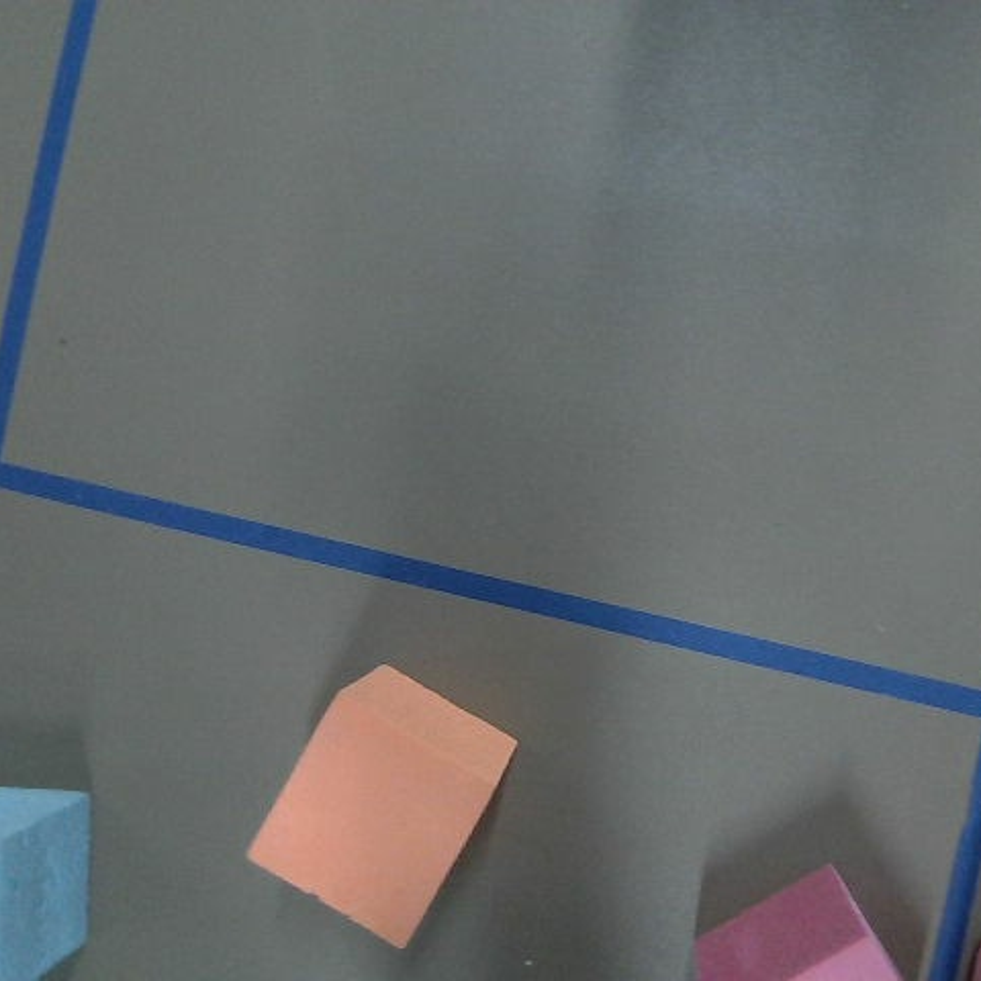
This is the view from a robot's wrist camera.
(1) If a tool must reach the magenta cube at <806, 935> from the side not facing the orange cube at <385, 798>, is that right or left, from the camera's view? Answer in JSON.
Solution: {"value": "right"}
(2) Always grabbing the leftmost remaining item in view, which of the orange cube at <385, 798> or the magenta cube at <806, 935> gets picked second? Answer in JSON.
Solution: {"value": "the magenta cube"}
